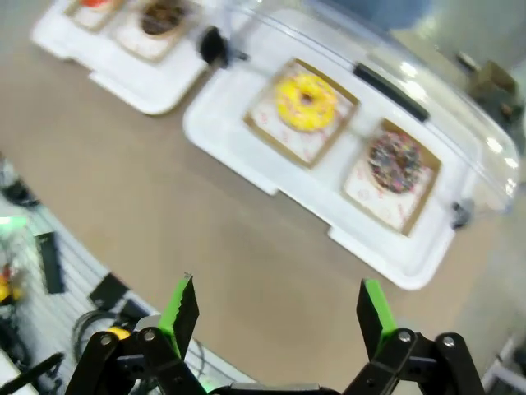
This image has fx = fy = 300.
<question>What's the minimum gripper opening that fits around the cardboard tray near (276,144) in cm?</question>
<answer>13.5 cm.</answer>
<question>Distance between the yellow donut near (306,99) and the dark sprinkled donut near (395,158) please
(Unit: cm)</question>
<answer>16.4 cm.</answer>
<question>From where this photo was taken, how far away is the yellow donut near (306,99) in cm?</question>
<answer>43.4 cm.</answer>
